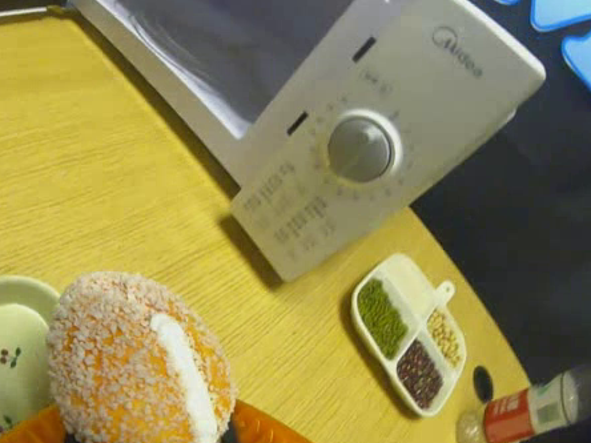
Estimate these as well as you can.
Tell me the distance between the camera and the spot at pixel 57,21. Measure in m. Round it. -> 0.36
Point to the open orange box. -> Not in the image.
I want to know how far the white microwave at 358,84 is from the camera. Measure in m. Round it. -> 0.24
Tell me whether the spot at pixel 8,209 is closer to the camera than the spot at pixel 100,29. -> Yes.
